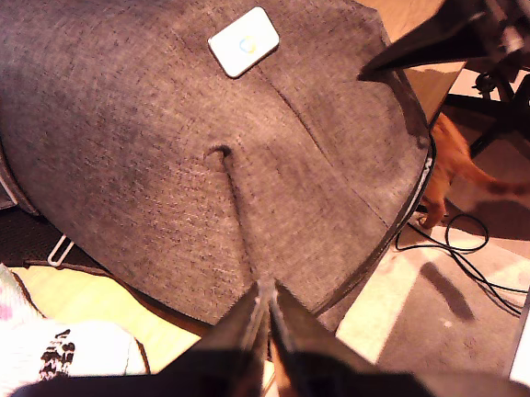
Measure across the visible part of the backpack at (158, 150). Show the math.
Actual size: about 33.3 cm
Edges: (4, 150), (425, 150)
Size in the image = 425 - 4 = 421 px
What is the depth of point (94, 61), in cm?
26.4
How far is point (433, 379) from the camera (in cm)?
5.6
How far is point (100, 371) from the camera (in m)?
0.27
